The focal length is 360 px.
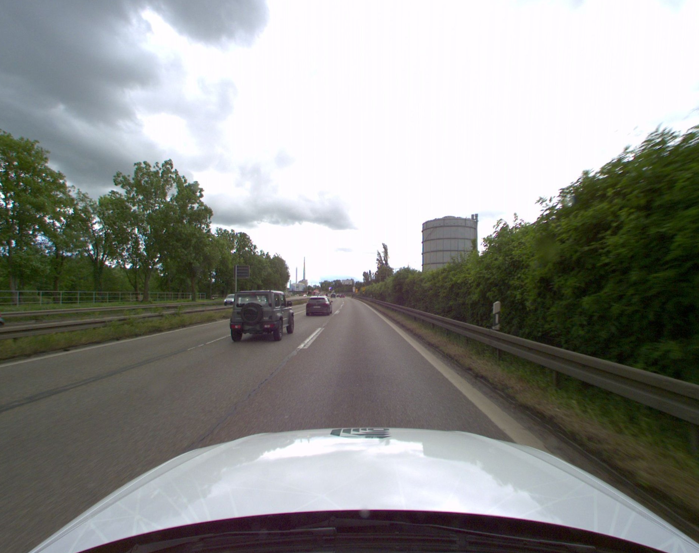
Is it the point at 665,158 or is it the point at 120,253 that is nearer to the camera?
the point at 665,158

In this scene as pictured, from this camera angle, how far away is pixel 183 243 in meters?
40.2

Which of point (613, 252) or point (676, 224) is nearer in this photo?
point (676, 224)

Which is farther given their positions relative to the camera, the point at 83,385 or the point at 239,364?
the point at 239,364

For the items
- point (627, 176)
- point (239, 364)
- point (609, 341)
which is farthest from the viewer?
point (239, 364)

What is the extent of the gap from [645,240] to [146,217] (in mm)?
48401

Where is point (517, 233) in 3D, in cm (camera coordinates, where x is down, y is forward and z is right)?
(-87, 751, 352)

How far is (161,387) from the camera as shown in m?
6.06

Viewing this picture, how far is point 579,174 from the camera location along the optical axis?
15.9ft

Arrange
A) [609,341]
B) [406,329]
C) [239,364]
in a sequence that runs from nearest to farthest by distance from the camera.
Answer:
[609,341], [239,364], [406,329]

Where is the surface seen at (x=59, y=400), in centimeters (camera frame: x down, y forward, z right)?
(183, 536, -431)

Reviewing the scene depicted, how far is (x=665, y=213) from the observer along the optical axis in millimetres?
3530

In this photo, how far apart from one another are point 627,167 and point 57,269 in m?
45.9

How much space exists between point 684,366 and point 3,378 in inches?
418

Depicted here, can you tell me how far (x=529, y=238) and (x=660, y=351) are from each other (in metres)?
2.87

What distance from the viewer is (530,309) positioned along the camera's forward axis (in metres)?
7.14

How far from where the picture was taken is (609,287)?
13.5 ft

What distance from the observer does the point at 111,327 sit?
524 inches

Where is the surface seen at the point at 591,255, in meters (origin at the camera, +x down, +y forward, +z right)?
(-0.26, 4.57, 3.11)

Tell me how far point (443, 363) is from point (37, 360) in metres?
9.99

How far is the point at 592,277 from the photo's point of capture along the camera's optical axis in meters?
4.75

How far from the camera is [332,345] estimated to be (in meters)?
10.8

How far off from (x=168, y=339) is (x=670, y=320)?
13.9m
